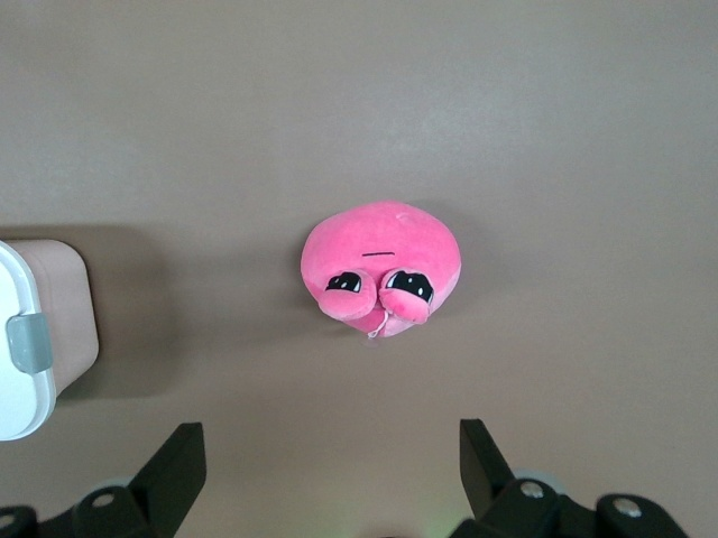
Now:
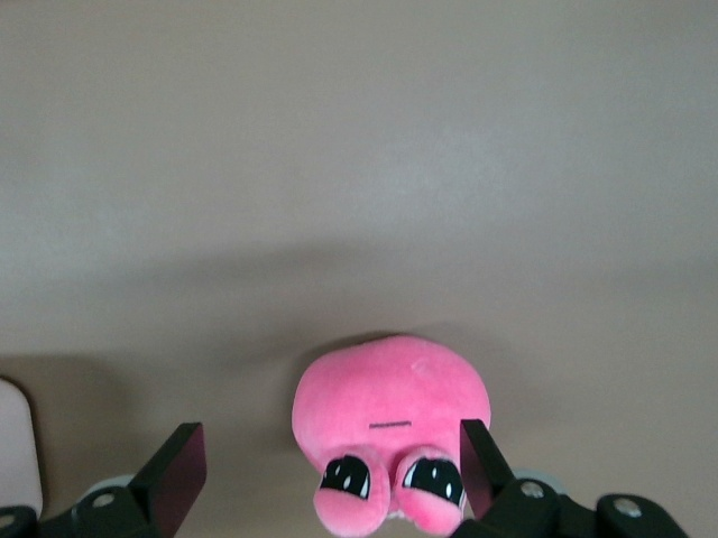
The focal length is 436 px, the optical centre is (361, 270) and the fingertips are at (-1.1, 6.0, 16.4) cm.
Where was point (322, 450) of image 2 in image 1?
[325, 276]
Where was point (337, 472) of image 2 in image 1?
[336, 281]
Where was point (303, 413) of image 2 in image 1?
[310, 254]
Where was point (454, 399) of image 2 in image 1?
[430, 242]
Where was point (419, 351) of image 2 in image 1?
[403, 208]
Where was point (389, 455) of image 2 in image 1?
[377, 274]
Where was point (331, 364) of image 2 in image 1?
[333, 218]
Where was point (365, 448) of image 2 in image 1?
[358, 269]
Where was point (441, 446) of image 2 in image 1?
[417, 268]
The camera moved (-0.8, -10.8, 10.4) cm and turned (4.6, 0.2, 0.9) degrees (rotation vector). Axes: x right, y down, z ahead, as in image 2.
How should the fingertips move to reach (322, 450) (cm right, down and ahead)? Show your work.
Same point in image 1: (325, 276)
Lens distortion: small
Corrected for the turn = (325, 276) rotated by (-4.6, -0.2, -0.9) degrees = (324, 312)
Parallax in y = 312 - 450 = -138 px
Pixels from centre = 312 - 270 = 42 px
Depth = (focal length · move down - pixels from centre · move ahead) / parallax = (436 · (-10.8) - 42 · 10.4) / (-138) = (-4708.8 - 436.8) / (-138) = -5145.6 / (-138) = 37.3 cm
Right of the camera = (x - centre x) · depth / focal length = (322 - 361) · 37.3 / 436 = -3.3 cm
Down from the camera = (y - centre y) · depth / focal length = (450 - 270) · 37.3 / 436 = 15.4 cm
Offset = (right, down, depth) - fingertips = (-3.3, 15.4, 37.3) - (-1.1, 6.0, 16.4) = (-2.2, 9.4, 20.9) cm
If I closed now, would that point be between the fingertips? no
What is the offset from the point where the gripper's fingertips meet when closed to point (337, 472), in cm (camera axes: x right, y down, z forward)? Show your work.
Same point in image 1: (336, 281)
Lens distortion: small
Corrected for the turn = (336, 281) rotated by (-4.6, -0.2, -0.9) degrees = (335, 317)
Parallax in y = 317 - 472 = -155 px
Pixels from centre = 317 - 270 = 47 px
Depth = (focal length · move down - pixels from centre · move ahead) / parallax = (436 · (-10.8) - 47 · 10.4) / (-155) = (-4708.8 - 488.8) / (-155) = -5197.6 / (-155) = 33.5 cm
Right of the camera = (x - centre x) · depth / focal length = (337 - 361) · 33.5 / 436 = -1.8 cm
Down from the camera = (y - centre y) · depth / focal length = (472 - 270) · 33.5 / 436 = 15.5 cm
Offset = (right, down, depth) - fingertips = (-1.8, 15.5, 33.5) - (-1.1, 6.0, 16.4) = (-0.7, 9.5, 17.1) cm
If I closed now, would that point be between the fingertips? no
